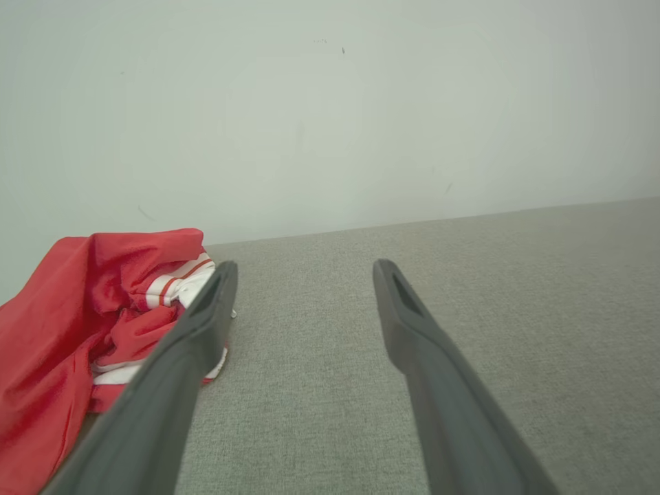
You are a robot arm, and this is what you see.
The spot at pixel (x=157, y=55) is how far from the camera? No need to be exact.

520 mm

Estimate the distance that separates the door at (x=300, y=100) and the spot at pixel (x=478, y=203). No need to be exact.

There isn't a door in this view.

Find the garment. Give the pixel, then the depth in millimetres.

(x=33, y=358), 211 mm

